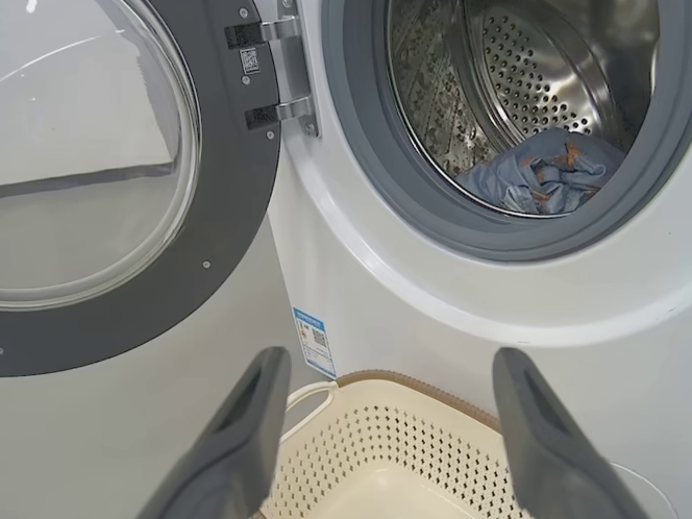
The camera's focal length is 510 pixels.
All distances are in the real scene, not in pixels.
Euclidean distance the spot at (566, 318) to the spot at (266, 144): 32 cm.
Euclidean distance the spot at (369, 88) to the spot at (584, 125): 32 cm.
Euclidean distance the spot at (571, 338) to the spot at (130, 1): 43 cm.
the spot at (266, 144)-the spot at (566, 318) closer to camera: The spot at (566, 318).
